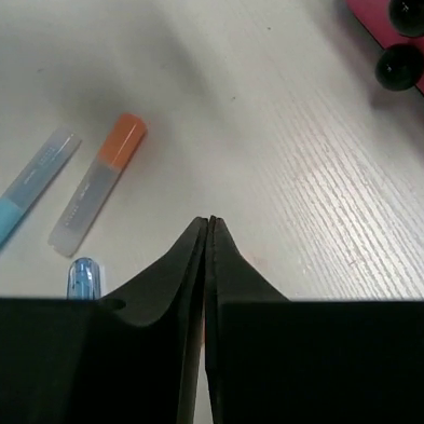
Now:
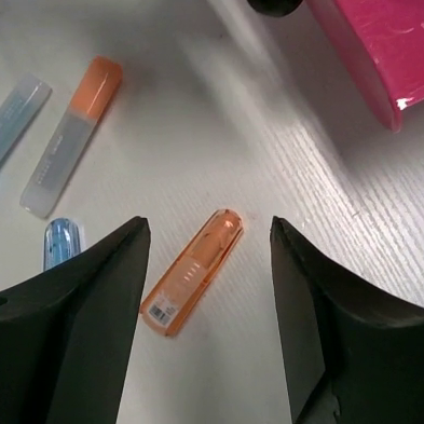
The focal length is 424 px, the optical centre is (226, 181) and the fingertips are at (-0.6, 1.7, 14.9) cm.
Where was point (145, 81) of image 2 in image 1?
[166, 135]
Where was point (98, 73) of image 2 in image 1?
[125, 127]
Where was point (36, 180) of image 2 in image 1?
[63, 222]
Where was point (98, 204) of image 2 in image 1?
[119, 246]
